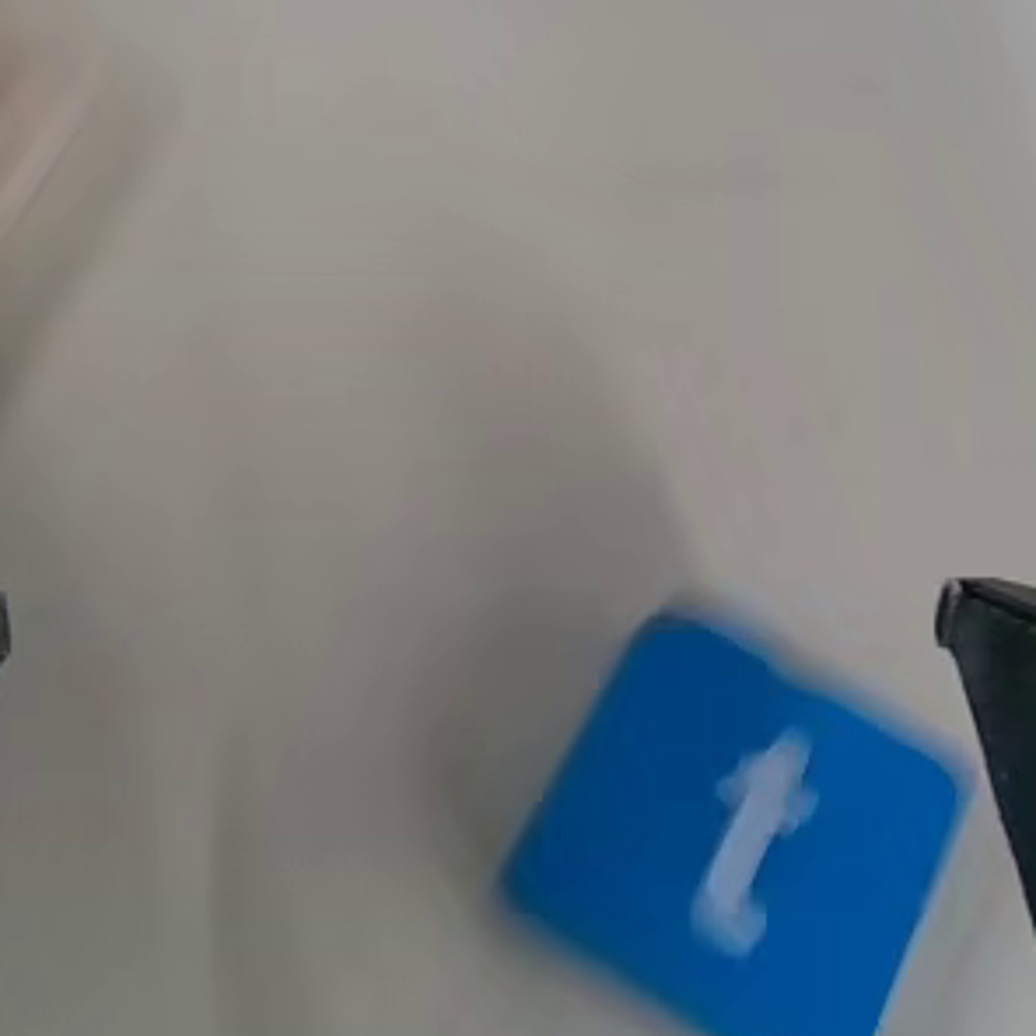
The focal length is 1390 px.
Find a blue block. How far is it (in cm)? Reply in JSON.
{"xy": [736, 838], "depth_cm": 11.6}
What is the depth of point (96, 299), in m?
0.14
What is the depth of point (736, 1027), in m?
0.11
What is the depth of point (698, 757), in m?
0.12
